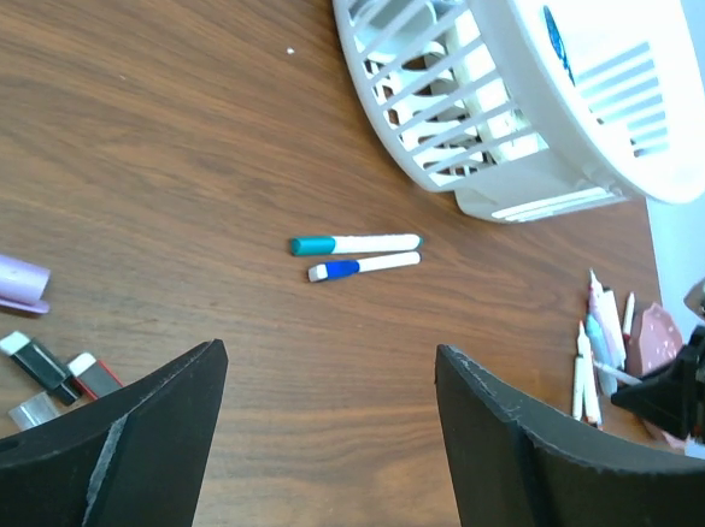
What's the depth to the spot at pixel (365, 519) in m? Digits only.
0.306

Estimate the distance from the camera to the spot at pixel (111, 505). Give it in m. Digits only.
0.076

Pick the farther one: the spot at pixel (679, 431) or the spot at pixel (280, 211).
spot at pixel (679, 431)

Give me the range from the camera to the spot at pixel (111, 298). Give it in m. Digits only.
0.241

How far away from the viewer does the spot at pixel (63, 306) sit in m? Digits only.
0.226

